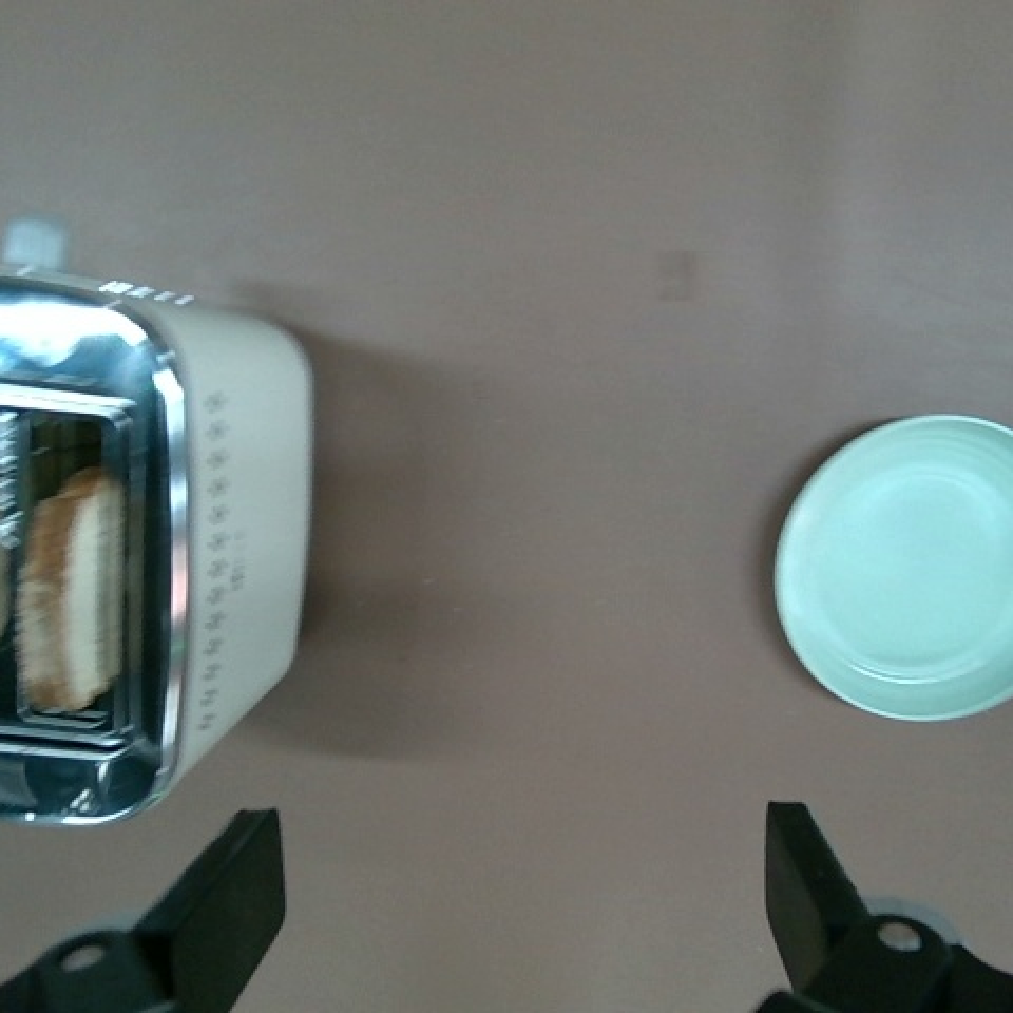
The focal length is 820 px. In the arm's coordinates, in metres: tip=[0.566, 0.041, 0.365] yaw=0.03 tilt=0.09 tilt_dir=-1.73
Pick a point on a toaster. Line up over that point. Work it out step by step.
Toaster: at (106, 433)
Spot straight below the gripper: (574, 508)
Offset right in the image ≈ -0.192 m
Offset up in the image ≈ 0.067 m
Image right, in the arm's axes = (cos(yaw), sin(yaw)) = (cos(0.03), sin(0.03)) = (1.000, 0.030)
Image up, in the arm's axes = (-sin(yaw), cos(yaw)) = (-0.030, 1.000)
Move = offset right × image right + offset up × image up = -0.192 × (1.000, 0.030) + 0.067 × (-0.030, 1.000) = (-0.194, 0.061) m
New position = tip + move = (0.566, 0.041) + (-0.194, 0.061) = (0.372, 0.102) m
Length of the move = √((-0.194)² + 0.061²) = 0.203 m
Already lined up (within 0.02 m)? 0.203 ≥ 0.02, so no
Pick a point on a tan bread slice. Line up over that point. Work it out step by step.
Tan bread slice: at (70, 596)
Spot straight below the gripper: (574, 508)
Offset right in the image ≈ -0.194 m
Offset up in the image ≈ 0.006 m (as if seen from straight overhead; perspective puts the point's pixel below the landing spot)
Image right, in the arm's axes = (cos(yaw), sin(yaw)) = (cos(0.03), sin(0.03)) = (1.000, 0.030)
Image up, in the arm's axes = (-sin(yaw), cos(yaw)) = (-0.030, 1.000)
Move = offset right × image right + offset up × image up = -0.194 × (1.000, 0.030) + 0.006 × (-0.030, 1.000) = (-0.194, 0.000) m
New position = tip + move = (0.566, 0.041) + (-0.194, 0.000) = (0.372, 0.041) m
Length of the move = √((-0.194)² + 0.000²) = 0.194 m
Already lined up (within 0.02 m)? 0.194 ≥ 0.02, so no
